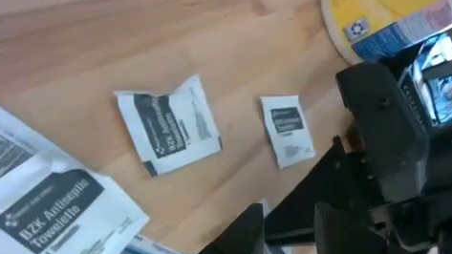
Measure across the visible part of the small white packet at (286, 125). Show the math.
Physical size ≈ 5.6 cm
Edge pixels: (277, 96), (298, 162)
Size in pixels = √((298 - 277)² + (162 - 96)²) = 69 px
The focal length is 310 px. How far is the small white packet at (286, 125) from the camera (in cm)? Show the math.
Distance from the camera = focal length × physical size / size in pixels = 310 × 5.6 / 69 = 25.2 cm
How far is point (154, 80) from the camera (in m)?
0.175
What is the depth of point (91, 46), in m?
0.154
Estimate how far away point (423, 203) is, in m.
0.166
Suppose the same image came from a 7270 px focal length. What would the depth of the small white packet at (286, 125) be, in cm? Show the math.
Distance from the camera = focal length × physical size / size in pixels = 7270 × 5.6 / 69 = 590.0 cm
